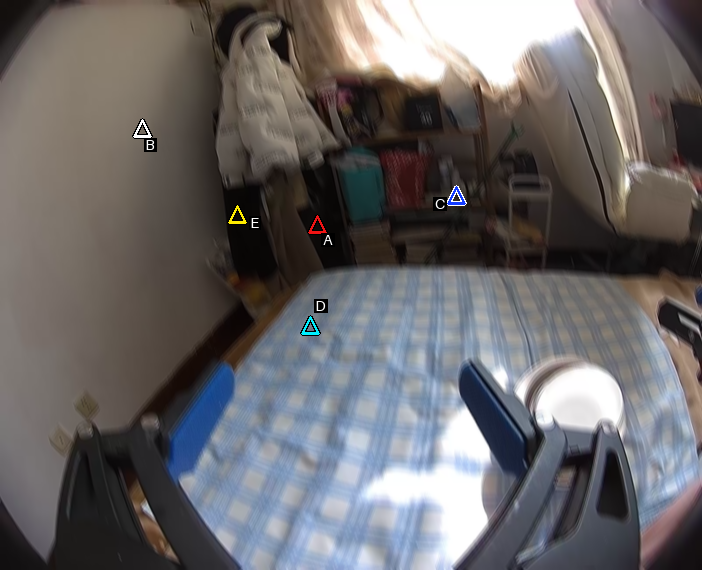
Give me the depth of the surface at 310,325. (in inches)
22.0 in
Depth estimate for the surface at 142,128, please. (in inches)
29.3 in
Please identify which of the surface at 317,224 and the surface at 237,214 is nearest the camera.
the surface at 237,214
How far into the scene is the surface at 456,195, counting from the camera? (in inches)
45.1 in
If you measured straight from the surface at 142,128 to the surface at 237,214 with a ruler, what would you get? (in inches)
24.2 in
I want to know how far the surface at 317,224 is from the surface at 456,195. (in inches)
26.9 in
